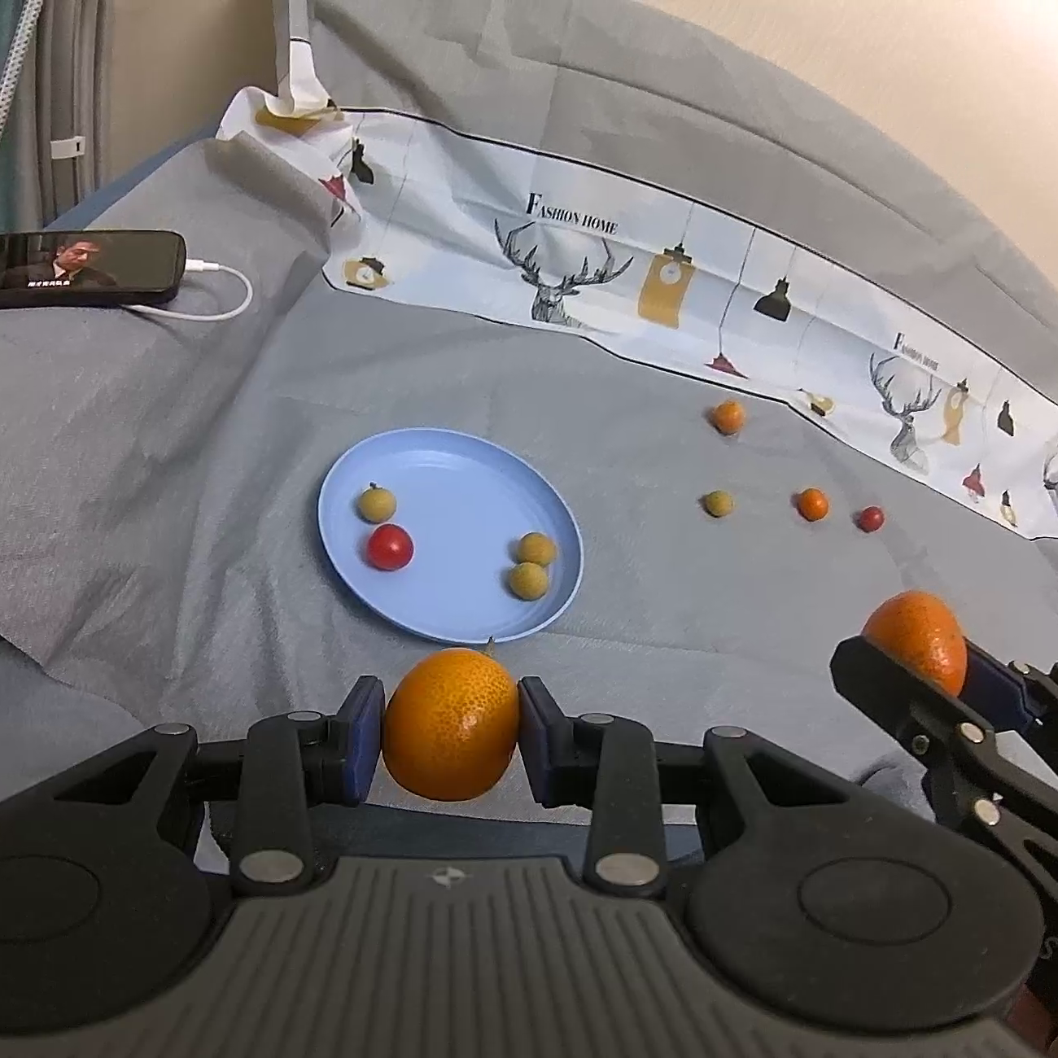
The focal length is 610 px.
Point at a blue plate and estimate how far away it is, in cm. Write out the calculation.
Position in the image: (557, 603)
Endpoints: (325, 476), (571, 599)
Apparent size = sqrt((571 - 325)**2 + (599 - 476)**2) = 275 px
True size ~ 20.0 cm
Depth = focal length * true size / apparent size = 610 * 20.0 / 275 = 44.4 cm
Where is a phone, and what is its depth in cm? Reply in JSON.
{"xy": [62, 271], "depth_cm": 28.1}
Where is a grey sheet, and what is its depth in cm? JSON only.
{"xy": [634, 456], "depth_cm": 58.8}
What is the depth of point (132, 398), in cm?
29.2
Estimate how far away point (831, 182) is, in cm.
60.5
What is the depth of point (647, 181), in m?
0.645
